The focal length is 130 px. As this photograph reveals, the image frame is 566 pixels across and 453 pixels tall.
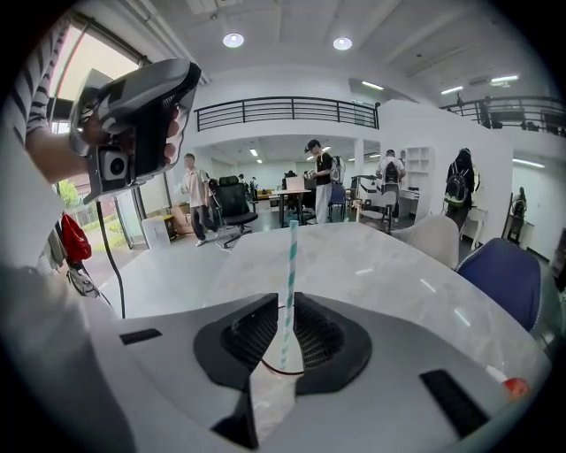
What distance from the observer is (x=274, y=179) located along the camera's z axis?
5.707 metres

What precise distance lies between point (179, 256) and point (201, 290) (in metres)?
1.095

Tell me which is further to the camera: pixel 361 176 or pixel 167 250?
pixel 361 176

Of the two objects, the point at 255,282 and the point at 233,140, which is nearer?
the point at 255,282

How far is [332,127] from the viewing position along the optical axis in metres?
3.274

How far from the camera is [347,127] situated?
3272 millimetres

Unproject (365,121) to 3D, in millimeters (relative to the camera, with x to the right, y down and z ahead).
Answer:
(2746, -3539, 3360)

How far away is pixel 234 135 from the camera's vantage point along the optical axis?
3.167 meters

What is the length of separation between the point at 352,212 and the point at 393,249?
3.555 m

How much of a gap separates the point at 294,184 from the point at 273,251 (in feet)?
6.554

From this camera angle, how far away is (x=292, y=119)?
10.653ft

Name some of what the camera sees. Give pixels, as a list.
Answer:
- teal-and-white striped straw (291,267)
- clear cup (281,372)

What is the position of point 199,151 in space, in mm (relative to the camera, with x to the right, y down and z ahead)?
(-2607, -2319, 3384)

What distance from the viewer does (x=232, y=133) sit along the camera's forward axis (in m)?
3.131

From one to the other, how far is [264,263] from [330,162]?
7.028 ft

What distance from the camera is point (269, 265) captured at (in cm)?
40.0

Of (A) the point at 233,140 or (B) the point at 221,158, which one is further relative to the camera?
(B) the point at 221,158

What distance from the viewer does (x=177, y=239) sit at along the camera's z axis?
250.3 centimetres
